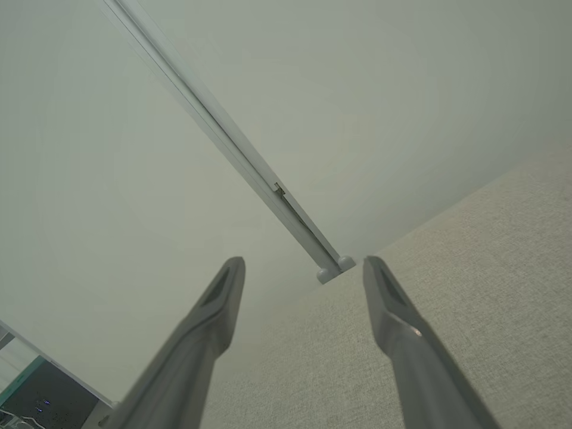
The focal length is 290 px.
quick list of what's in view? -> Gripper fingers, pale panels, a grey metal strip, a speckled surface, and a dark item with wires in the corner
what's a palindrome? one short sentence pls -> A palindrome is a word or phrase that reads the same forwards and backwards.
Between the surface at column 422, row 346 and the surface at column 351, row 400, which is at greater depth? -> the surface at column 351, row 400
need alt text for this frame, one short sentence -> Two grey gripper fingers reach over a speckled surface toward pale panels joined by a metal strip.
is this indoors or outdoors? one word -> Indoors
Depth to the surface at column 271, row 137, please. Say it as you would aloud. -> seventy centimetres
distance the point seen at column 46, row 398 and the surface at column 133, row 166
Say it as you would aloud. -> two hundred centimetres
Tell me which of the surface at column 100, row 296 and the point seen at column 46, row 398 is more distant from the lens. -> the point seen at column 46, row 398
